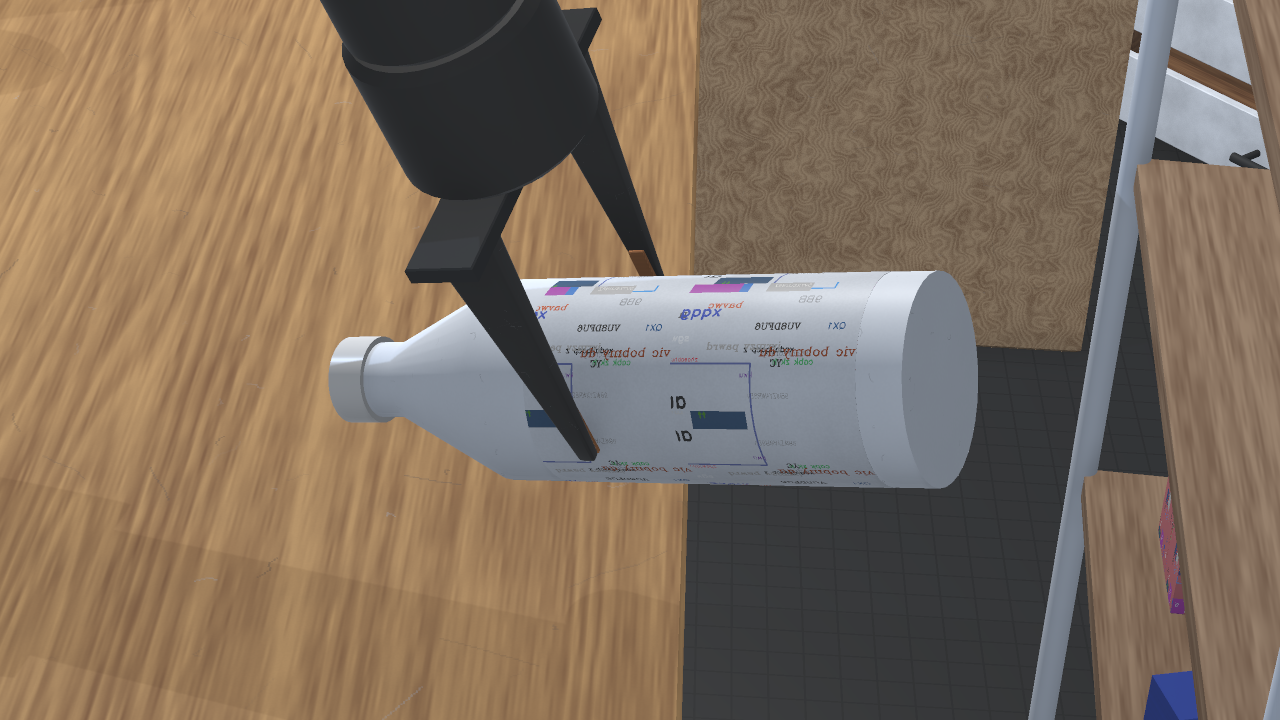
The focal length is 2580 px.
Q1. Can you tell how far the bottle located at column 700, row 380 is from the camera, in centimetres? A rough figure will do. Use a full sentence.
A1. Seen from the camera, the bottle located at column 700, row 380 lies at a depth of 80 cm.

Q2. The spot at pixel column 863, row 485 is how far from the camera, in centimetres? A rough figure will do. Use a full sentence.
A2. The estimated depth of the spot at pixel column 863, row 485 from the camera is 81 cm.

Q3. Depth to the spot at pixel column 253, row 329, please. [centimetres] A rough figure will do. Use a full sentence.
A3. The spot at pixel column 253, row 329 is at a depth of 108 cm.

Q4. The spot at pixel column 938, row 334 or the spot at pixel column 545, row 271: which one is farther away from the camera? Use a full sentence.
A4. Of the spot at pixel column 938, row 334 and the spot at pixel column 545, row 271, the one farther from the camera is the spot at pixel column 545, row 271.

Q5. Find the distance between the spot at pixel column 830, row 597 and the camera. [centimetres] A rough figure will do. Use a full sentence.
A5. Along the camera's viewing axis, the spot at pixel column 830, row 597 is 218 cm out.

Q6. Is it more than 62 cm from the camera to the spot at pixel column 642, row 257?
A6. Yes.

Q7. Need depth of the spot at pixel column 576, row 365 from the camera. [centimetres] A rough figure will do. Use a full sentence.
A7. The image puts the spot at pixel column 576, row 365 at a depth of 82 cm.

